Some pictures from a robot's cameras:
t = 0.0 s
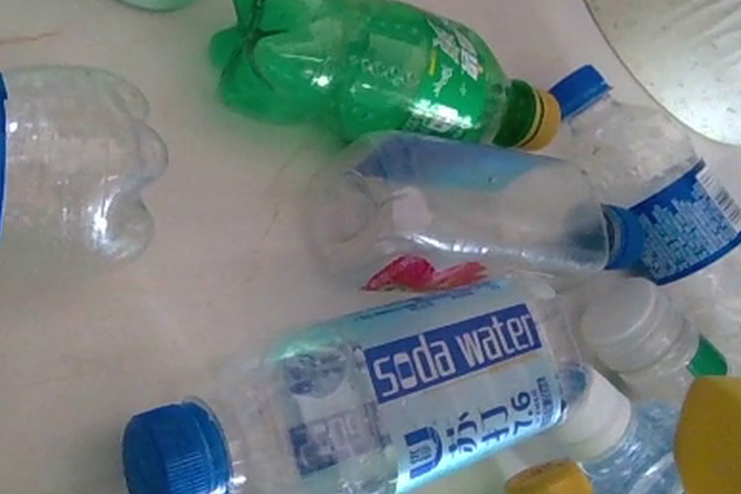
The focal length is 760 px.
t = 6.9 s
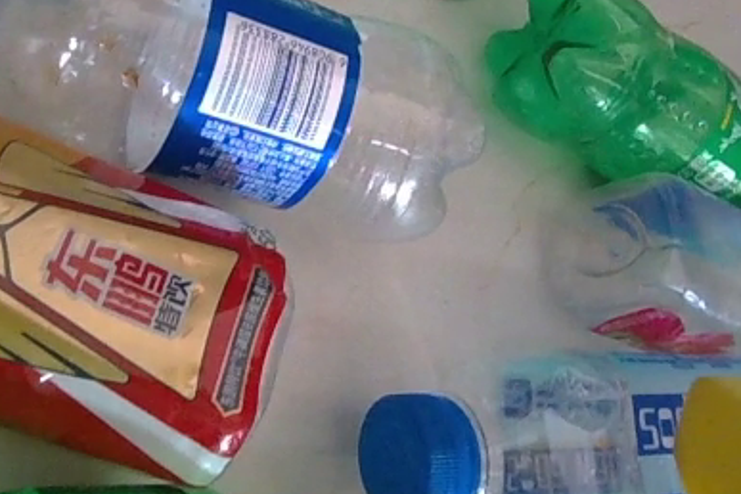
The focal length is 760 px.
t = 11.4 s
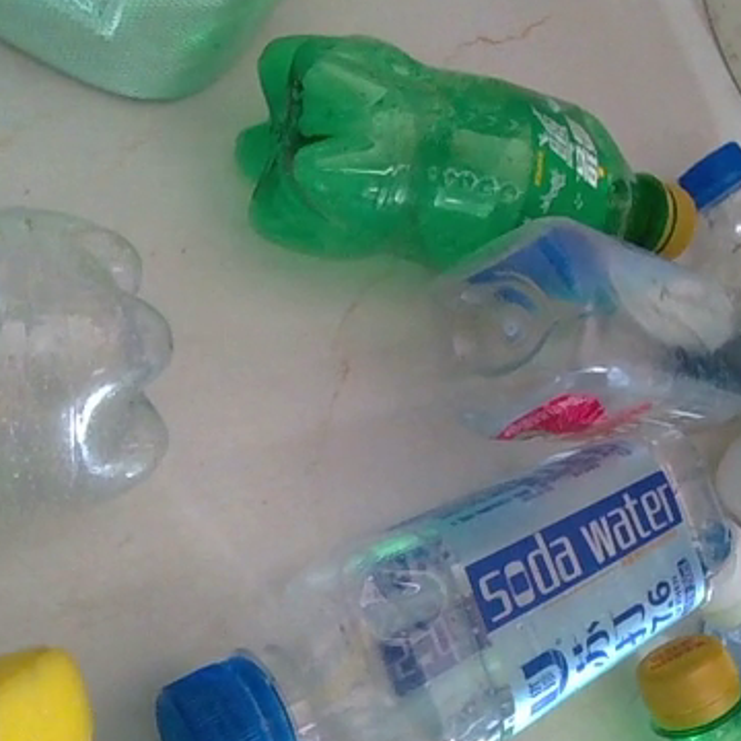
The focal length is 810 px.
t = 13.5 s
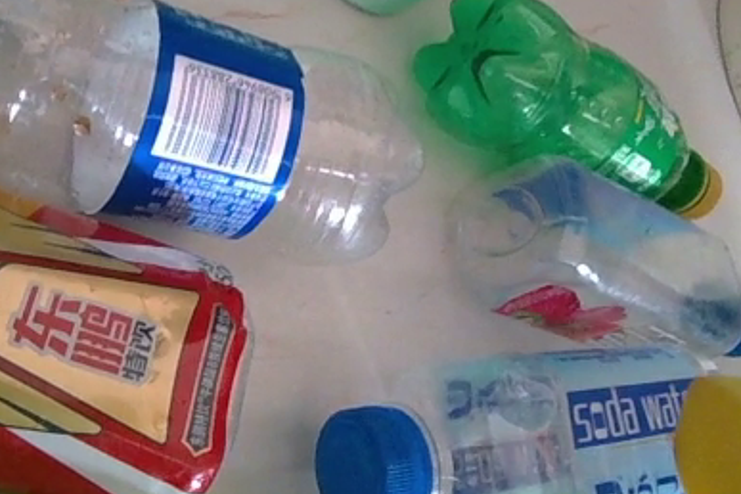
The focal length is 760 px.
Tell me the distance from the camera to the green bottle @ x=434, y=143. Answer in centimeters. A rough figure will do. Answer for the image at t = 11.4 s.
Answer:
~22 cm.
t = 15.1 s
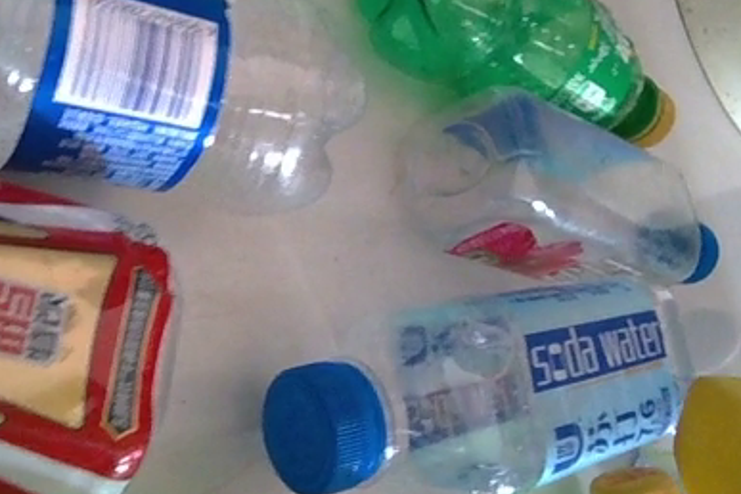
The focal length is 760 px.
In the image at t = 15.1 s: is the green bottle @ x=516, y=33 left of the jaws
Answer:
Nope.
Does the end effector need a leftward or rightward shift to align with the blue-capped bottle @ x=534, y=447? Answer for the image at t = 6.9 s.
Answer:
Right.
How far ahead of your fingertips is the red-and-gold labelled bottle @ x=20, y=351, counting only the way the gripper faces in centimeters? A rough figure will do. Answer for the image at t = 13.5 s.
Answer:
~4 cm.
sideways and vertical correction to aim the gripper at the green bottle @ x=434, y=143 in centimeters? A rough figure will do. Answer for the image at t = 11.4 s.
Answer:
1 cm to the left / 4 cm up.
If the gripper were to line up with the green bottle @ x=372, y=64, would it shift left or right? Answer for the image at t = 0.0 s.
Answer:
Right.
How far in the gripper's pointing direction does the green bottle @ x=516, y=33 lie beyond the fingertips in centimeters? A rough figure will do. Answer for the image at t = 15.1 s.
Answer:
~18 cm.
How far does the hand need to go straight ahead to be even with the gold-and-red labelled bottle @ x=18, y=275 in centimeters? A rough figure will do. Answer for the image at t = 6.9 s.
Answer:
~4 cm.
